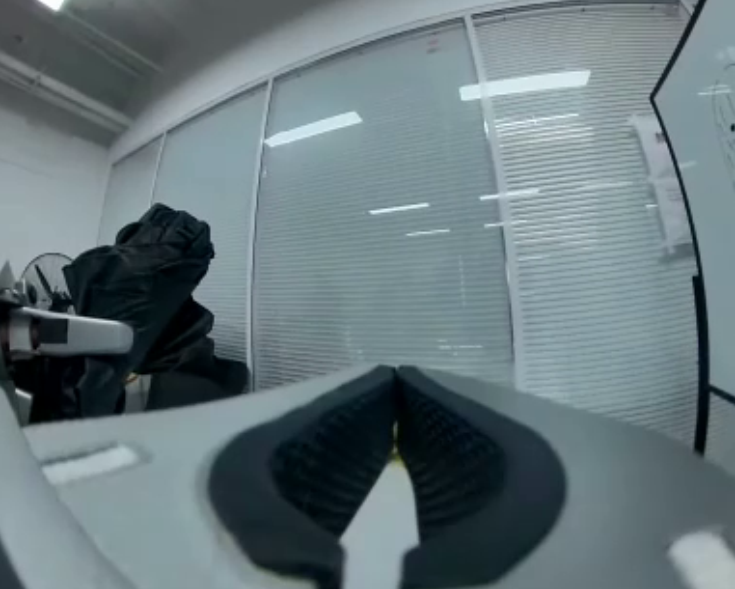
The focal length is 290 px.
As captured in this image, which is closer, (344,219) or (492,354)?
(492,354)

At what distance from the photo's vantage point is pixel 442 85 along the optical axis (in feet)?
3.165

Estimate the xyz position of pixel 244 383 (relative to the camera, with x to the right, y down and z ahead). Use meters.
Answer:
(-0.543, 0.406, 1.282)

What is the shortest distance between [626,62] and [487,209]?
89.3cm

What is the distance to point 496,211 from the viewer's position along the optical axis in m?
0.903

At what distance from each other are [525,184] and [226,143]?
63.47 inches

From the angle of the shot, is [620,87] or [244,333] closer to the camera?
[620,87]

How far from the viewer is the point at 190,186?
161.6cm

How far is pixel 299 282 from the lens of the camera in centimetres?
122.9

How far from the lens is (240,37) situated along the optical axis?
154.6cm

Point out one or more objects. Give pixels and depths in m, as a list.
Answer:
- umbrella [141, 279]: 0.224 m

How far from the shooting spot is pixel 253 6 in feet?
5.026

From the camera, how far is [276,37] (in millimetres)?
1381

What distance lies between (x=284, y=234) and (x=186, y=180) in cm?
99.2

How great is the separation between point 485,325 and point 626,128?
89.0 centimetres

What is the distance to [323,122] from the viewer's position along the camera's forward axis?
1200 mm

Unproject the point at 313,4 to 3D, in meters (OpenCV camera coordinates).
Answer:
(-0.406, -1.803, 1.271)

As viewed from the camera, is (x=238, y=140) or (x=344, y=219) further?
(x=238, y=140)
